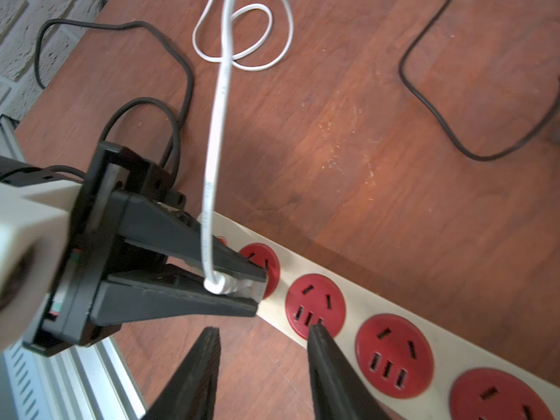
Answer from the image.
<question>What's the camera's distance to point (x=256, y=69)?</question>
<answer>~23.9 centimetres</answer>
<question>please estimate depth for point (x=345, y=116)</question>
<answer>~19.8 centimetres</answer>
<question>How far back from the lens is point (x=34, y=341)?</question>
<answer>~10.0 centimetres</answer>
